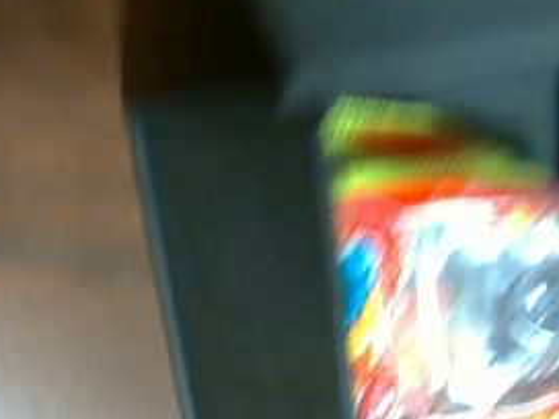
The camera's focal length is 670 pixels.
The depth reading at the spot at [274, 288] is 13 centimeters.
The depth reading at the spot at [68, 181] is 16 centimeters.
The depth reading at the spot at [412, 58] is 11 centimeters.
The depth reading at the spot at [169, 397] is 18 centimeters.
